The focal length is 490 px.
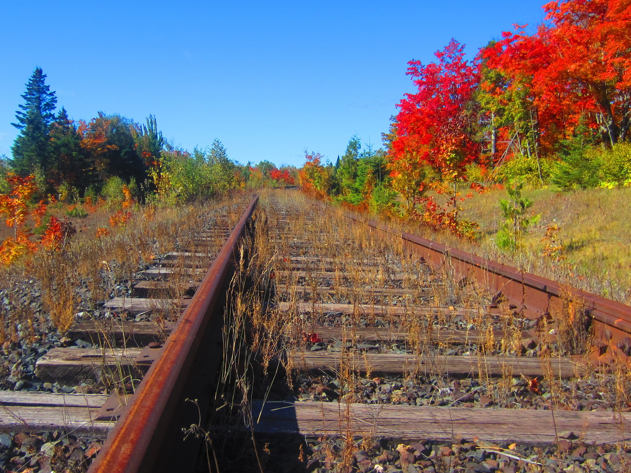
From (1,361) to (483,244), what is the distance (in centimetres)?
628

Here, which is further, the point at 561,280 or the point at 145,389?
the point at 561,280

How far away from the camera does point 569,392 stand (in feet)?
7.25

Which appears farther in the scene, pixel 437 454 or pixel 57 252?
pixel 57 252

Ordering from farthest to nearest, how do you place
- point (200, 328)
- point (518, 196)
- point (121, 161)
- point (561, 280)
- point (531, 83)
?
point (121, 161) → point (531, 83) → point (518, 196) → point (561, 280) → point (200, 328)

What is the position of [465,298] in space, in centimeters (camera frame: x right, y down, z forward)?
(114, 47, 374)

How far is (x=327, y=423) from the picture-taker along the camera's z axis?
1.85m

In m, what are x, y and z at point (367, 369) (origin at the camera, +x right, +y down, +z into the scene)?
(0.24, 0.63, 2.30)

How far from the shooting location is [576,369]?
7.83 feet

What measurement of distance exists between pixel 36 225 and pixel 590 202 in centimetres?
1271

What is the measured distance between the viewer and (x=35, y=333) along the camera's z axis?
2772mm

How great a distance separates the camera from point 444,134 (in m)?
19.7

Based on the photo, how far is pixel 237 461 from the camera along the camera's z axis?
164cm

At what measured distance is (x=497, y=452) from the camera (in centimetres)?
171

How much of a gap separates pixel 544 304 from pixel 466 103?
2411 centimetres

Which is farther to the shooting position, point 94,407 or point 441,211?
point 441,211

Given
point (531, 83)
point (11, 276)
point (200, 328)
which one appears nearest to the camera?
point (200, 328)

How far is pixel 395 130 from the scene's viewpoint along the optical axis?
2459cm

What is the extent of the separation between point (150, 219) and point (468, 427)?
8.52 m

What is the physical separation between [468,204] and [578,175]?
3.08 meters

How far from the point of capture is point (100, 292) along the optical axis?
3602mm

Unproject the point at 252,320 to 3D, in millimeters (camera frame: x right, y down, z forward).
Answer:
(-391, 515, 2974)

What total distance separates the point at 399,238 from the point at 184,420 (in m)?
4.71
